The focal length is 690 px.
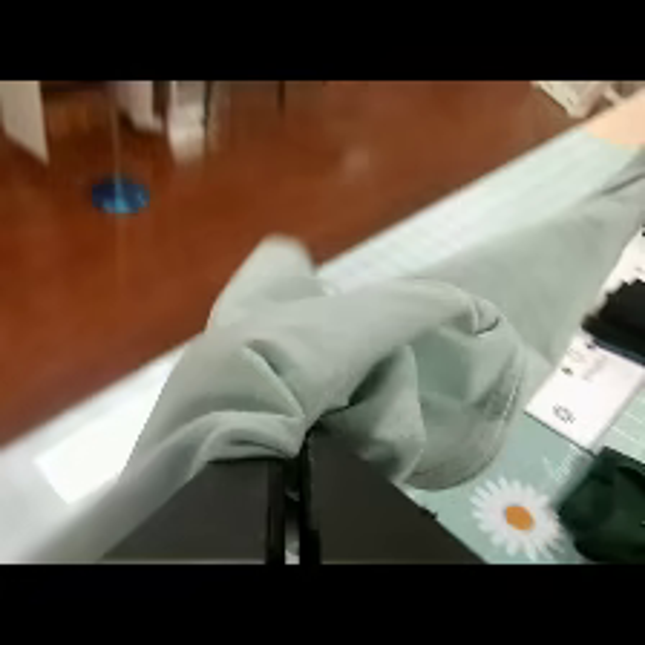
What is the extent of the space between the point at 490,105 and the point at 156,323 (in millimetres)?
1391

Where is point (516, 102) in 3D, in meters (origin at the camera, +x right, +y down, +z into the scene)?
(0.648, -0.694, 2.072)

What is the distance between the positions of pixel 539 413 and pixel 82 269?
76.1 cm

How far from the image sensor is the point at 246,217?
52.95 inches

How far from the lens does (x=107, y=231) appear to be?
1241 mm

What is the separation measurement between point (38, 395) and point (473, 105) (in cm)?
156.0

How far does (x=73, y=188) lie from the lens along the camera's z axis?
1340 millimetres

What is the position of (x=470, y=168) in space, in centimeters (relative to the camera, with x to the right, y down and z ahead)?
(41.0, -39.8, 166.6)

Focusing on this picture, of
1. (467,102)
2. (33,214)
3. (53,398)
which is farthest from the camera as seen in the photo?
(467,102)

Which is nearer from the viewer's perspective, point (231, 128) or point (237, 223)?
point (237, 223)

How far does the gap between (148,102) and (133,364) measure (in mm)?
832

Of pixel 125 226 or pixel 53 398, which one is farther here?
pixel 125 226

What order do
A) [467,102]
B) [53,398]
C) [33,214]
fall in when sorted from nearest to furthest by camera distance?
[53,398]
[33,214]
[467,102]

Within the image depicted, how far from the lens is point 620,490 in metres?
0.891

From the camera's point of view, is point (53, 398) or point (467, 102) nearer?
point (53, 398)

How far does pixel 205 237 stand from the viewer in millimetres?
1270

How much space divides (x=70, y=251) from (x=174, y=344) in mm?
291

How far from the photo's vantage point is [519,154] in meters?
1.771

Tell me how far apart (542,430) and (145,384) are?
0.572 meters

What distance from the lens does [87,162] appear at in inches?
56.16

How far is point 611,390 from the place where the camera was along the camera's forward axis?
109.4 cm

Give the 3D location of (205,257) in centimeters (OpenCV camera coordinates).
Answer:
(-16.6, -13.4, 121.9)

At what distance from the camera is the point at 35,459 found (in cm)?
84.6
